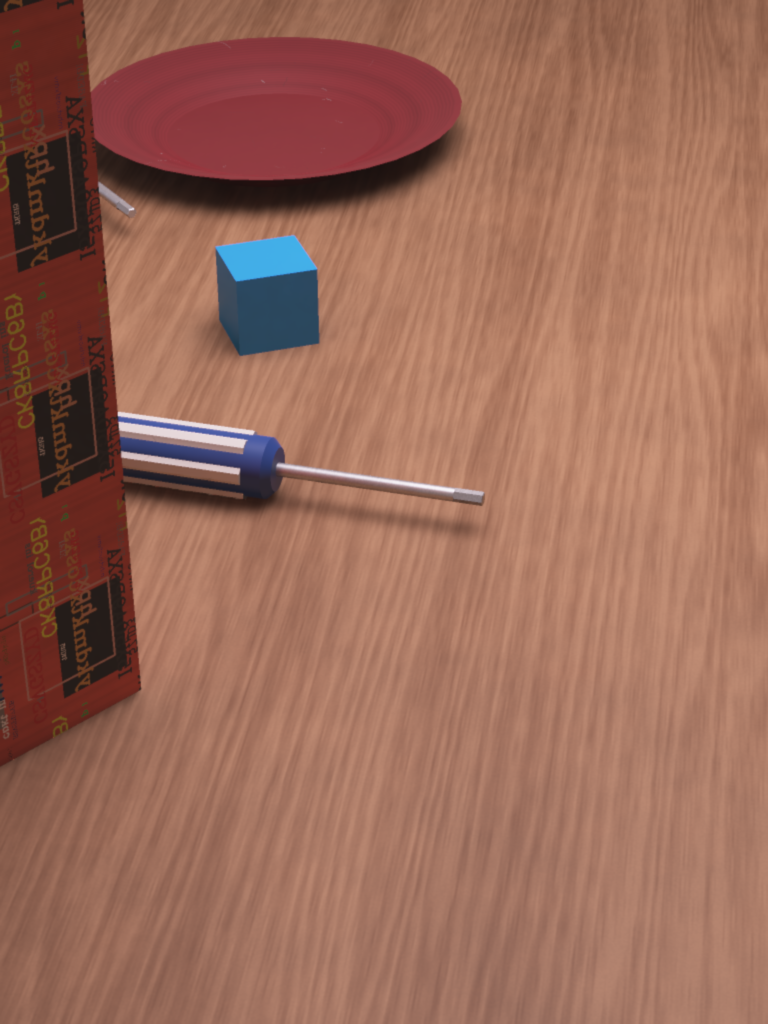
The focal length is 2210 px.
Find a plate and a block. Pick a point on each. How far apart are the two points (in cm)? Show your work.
Plate: at (273, 109), depth ~ 104.8 cm
Block: at (267, 295), depth ~ 83.7 cm
Difference in the image plane ~ 10.9 cm
Depth difference = 104.8 - 83.7 = 21.1 cm
Total distance = sqrt(difference in the image plane**2 + depth difference**2) = sqrt(10.9**2 + 21.1**2) = 23.7 cm
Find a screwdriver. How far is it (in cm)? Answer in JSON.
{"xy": [238, 463], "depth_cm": 74.5}
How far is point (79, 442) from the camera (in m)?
0.609
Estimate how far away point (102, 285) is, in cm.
59.2
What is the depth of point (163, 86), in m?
1.053
